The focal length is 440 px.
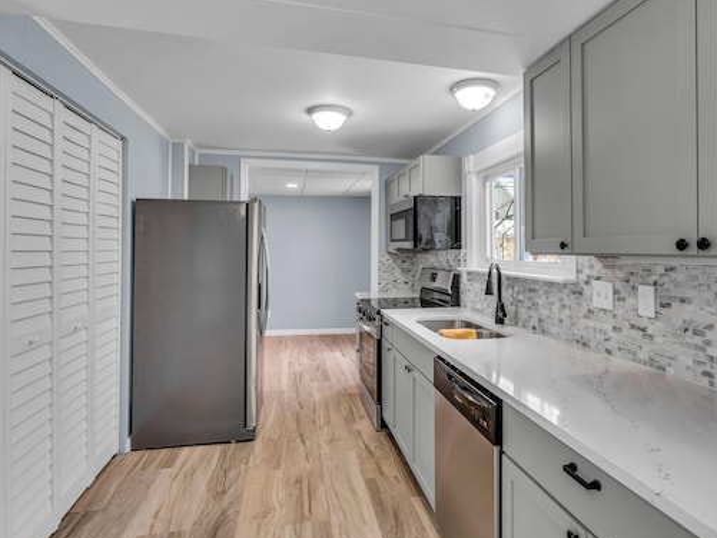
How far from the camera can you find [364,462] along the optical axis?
2736 mm

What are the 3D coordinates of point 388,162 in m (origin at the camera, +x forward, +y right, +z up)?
(4.53, 0.32, 1.09)

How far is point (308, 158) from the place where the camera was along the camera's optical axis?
172 inches

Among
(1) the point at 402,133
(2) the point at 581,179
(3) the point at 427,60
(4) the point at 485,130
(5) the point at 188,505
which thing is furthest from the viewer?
(1) the point at 402,133

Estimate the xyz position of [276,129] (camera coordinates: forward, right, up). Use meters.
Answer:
(3.54, -0.63, 1.10)

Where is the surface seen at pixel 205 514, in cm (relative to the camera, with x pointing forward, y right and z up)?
(226, -75, -122)

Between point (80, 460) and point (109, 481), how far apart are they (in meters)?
0.27

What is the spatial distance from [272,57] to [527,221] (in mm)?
1493

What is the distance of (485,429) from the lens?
56.8 inches

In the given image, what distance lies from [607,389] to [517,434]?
0.33 m

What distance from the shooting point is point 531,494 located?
1210mm

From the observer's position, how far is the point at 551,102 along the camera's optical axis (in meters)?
1.58

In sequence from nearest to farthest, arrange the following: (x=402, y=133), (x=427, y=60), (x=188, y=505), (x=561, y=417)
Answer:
(x=561, y=417) < (x=427, y=60) < (x=188, y=505) < (x=402, y=133)

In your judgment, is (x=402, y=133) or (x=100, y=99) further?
(x=402, y=133)

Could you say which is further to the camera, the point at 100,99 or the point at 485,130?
the point at 485,130

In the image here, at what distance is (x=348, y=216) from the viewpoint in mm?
7119

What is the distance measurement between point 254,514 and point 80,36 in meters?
2.38

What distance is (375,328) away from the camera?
3.24m

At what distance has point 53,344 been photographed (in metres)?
2.11

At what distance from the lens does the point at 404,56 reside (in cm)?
173

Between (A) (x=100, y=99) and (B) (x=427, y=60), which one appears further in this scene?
(A) (x=100, y=99)

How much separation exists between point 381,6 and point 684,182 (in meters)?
1.02

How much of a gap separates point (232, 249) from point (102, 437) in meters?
1.33
